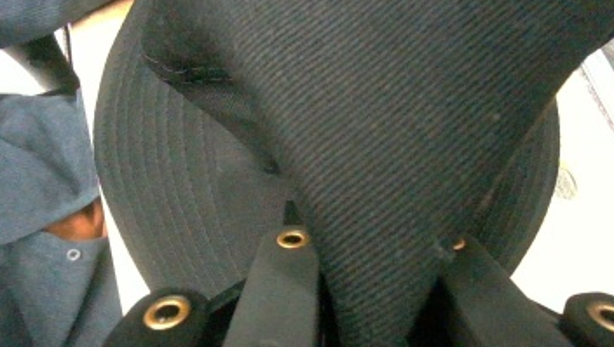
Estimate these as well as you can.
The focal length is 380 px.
the spot at x=82, y=37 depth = 19.0 inches
the spot at x=129, y=279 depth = 16.1 inches
the spot at x=391, y=326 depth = 2.6 inches
the spot at x=609, y=117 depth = 18.5 inches
the spot at x=395, y=306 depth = 2.5 inches
